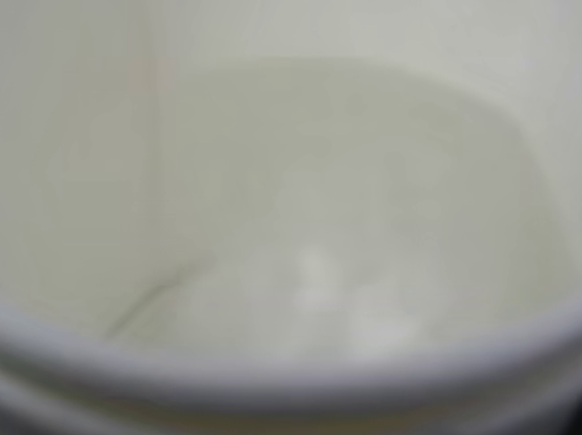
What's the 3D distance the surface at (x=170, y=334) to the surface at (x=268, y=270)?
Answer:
2.0 cm
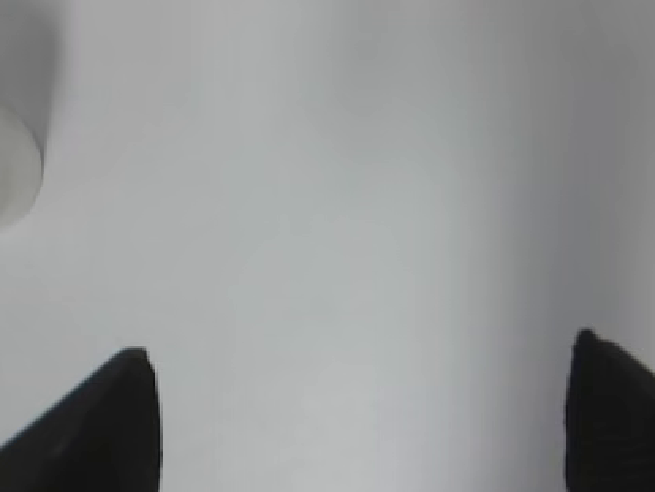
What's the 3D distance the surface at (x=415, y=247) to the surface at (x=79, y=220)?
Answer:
13.2 cm
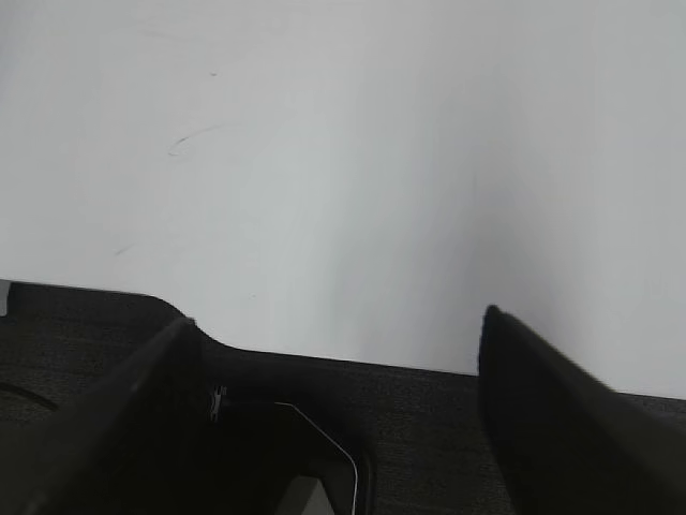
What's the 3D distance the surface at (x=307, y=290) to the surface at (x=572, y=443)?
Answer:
22.3 cm
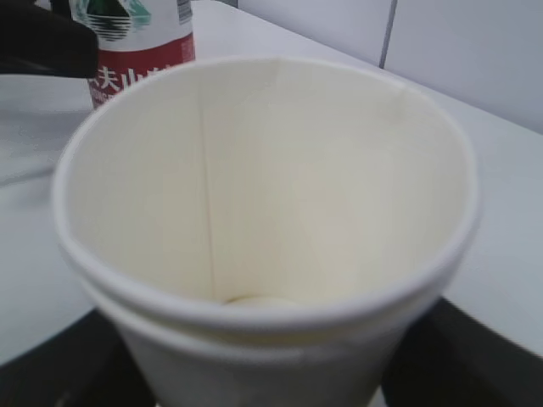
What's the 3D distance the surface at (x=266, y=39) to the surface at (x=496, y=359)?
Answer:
53.1 cm
